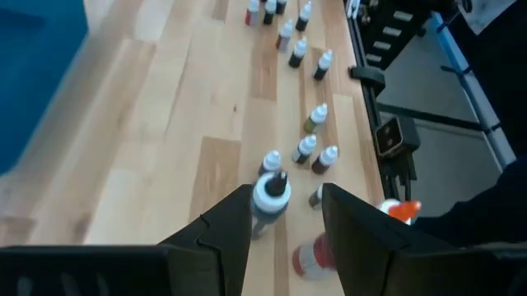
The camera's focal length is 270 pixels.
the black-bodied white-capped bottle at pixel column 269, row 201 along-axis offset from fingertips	7.5cm
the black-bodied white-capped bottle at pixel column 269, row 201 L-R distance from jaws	Left: 0.7cm
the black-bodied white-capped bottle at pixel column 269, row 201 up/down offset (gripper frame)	Down: 4.7cm
